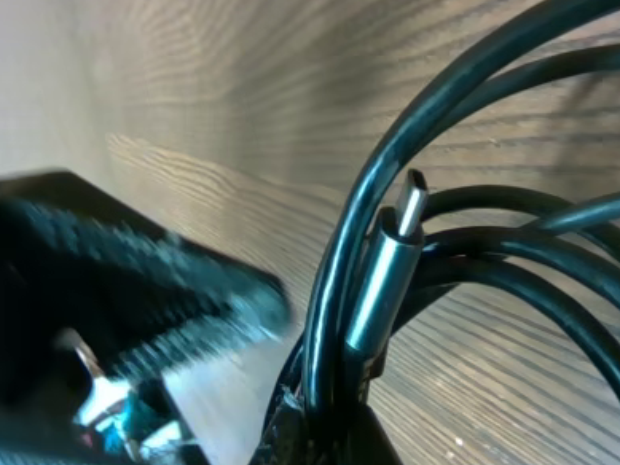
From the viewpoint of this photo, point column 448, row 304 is 16.9 centimeters away.
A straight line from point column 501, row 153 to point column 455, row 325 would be 6.2 centimeters long.
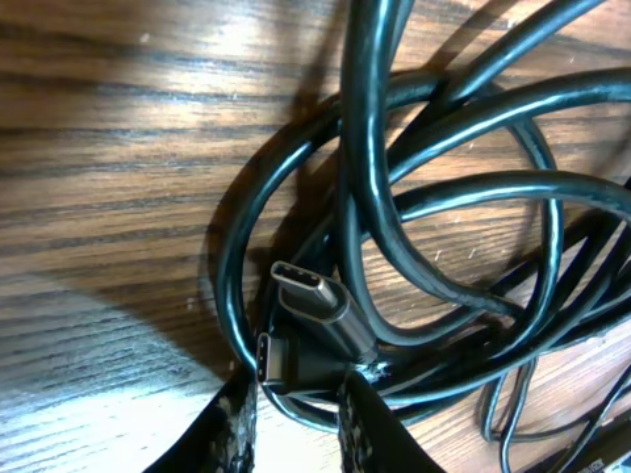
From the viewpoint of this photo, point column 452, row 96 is 6.8 centimeters away.
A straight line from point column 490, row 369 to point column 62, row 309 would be 11.6 centimeters long.
